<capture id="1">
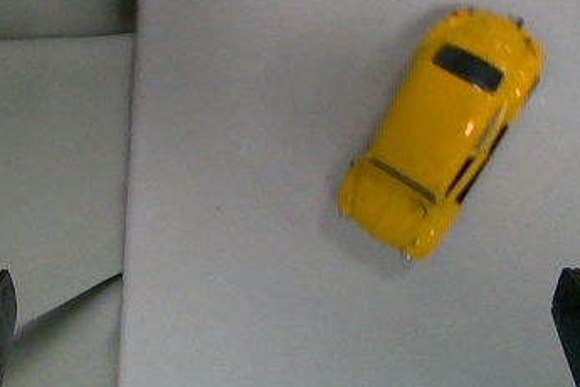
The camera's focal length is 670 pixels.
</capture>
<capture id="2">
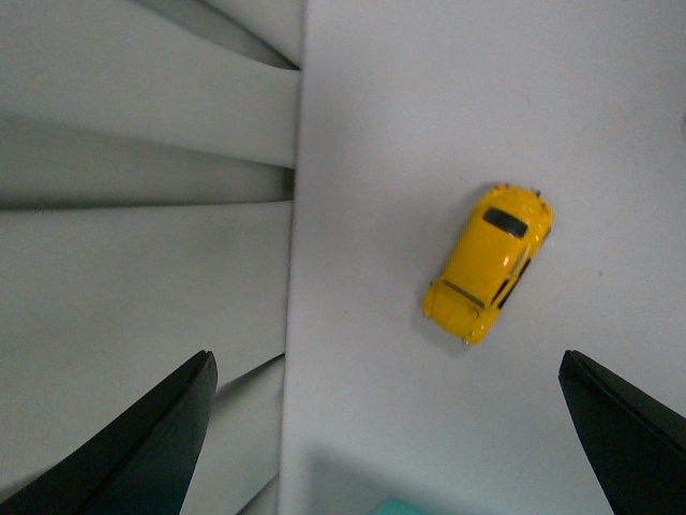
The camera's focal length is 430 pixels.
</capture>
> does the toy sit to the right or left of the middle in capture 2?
right
